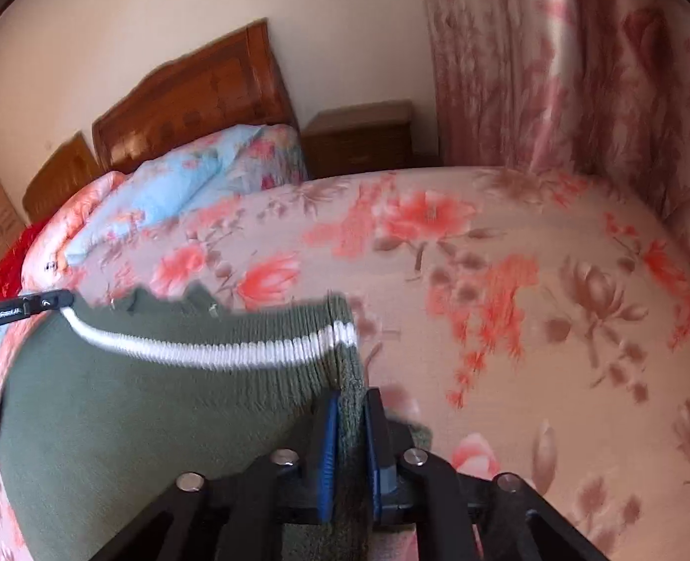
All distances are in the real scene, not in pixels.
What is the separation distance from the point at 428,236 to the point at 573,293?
4.23 inches

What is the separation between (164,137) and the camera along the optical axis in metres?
1.452

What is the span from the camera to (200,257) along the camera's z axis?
26.5cm

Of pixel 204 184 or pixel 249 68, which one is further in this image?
pixel 249 68

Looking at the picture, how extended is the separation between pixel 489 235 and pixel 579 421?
138 mm

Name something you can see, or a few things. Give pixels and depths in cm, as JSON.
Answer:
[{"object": "floral-sheeted bed", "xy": [531, 278], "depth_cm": 16.4}]

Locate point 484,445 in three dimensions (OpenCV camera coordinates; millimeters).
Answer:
(61, 69, 108)

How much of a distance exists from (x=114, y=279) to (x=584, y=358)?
1.484 feet

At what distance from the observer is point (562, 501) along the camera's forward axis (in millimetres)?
78

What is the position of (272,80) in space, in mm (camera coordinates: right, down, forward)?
(-353, -990, 1234)

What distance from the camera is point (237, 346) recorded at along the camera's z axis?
0.492ft

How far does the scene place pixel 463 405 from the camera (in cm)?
12.4

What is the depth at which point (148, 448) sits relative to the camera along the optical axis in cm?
11.6

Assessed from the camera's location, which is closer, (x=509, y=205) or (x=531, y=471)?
(x=531, y=471)

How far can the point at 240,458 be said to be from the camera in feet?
0.361

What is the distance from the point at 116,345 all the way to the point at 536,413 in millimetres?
256

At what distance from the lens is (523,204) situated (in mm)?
217

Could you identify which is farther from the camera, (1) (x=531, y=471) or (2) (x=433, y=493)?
(1) (x=531, y=471)
